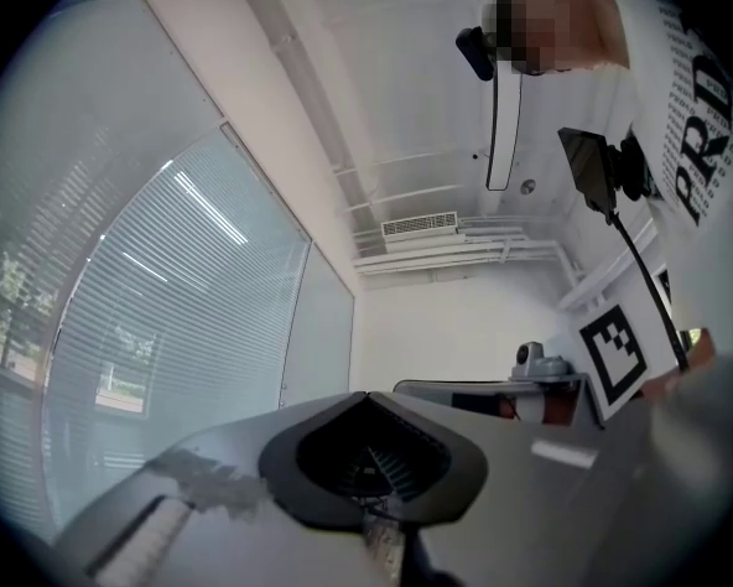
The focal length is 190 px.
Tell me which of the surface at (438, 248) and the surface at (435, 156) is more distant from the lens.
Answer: The surface at (438, 248).
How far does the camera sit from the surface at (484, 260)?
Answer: 2.47 m.
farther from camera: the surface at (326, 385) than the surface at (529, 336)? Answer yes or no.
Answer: No.
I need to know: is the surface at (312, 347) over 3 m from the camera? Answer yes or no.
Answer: No.
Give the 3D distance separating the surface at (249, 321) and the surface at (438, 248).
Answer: 2.31 m.
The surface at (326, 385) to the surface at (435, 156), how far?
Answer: 2.59 m.
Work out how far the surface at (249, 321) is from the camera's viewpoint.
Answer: 0.83 m.
